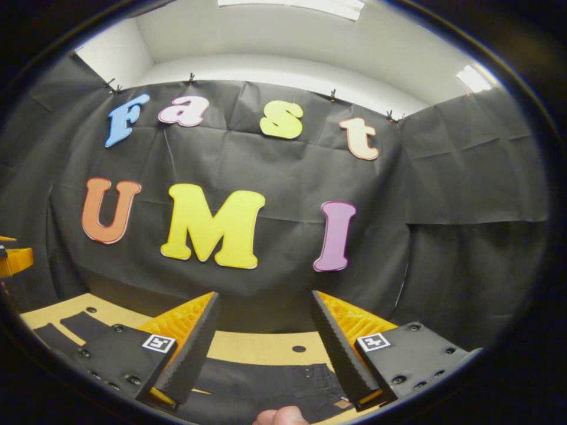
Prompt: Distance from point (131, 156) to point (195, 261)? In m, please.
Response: 0.602 m

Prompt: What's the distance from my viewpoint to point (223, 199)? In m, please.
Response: 0.694 m

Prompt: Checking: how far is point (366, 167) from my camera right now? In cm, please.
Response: 87.5 cm

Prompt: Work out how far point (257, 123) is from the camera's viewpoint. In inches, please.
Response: 32.9 in

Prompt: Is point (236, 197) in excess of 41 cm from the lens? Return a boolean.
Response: true

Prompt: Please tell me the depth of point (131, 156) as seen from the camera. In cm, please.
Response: 59.7 cm

